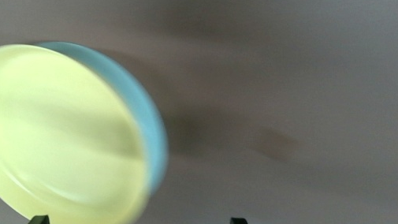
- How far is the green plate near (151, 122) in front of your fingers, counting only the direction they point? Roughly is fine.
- The green plate near (151, 122): 0.09 m.
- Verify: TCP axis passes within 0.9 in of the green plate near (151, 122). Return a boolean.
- false
